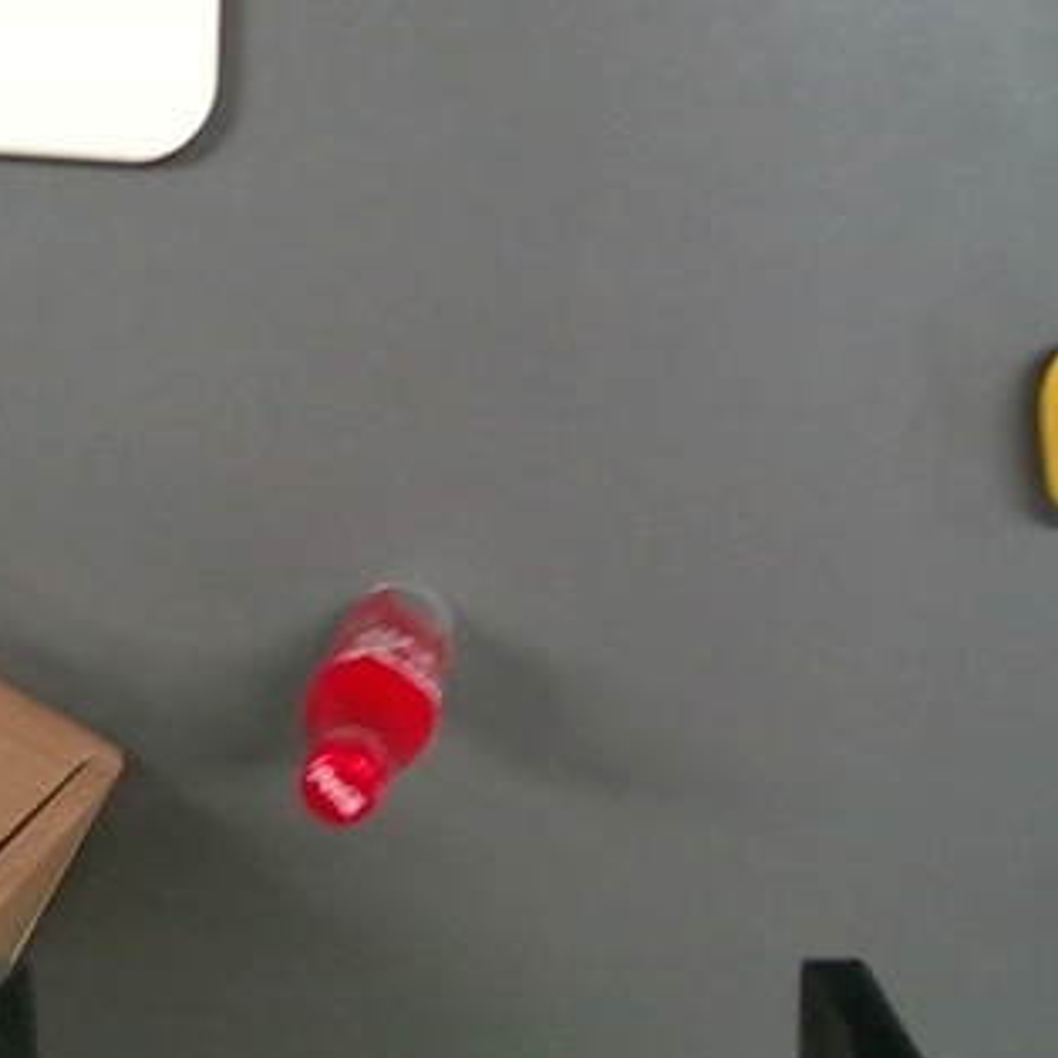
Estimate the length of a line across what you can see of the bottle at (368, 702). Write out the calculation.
Real size ≈ 4.9 cm
Edges: (314, 676), (429, 733)
Apparent size = sqrt((429 - 314)^2 + (733 - 676)^2) = 128 px
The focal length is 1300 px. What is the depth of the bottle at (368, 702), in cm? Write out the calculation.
Distance = focal length * real size / apparent size = 1300 * 4.9 / 128 = 49.8 cm
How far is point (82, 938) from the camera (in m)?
0.654
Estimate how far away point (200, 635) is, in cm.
62.0
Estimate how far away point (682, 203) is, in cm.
57.4
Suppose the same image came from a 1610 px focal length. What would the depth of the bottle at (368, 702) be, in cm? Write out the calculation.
Distance = focal length * real size / apparent size = 1610 * 4.9 / 128 = 61.6 cm
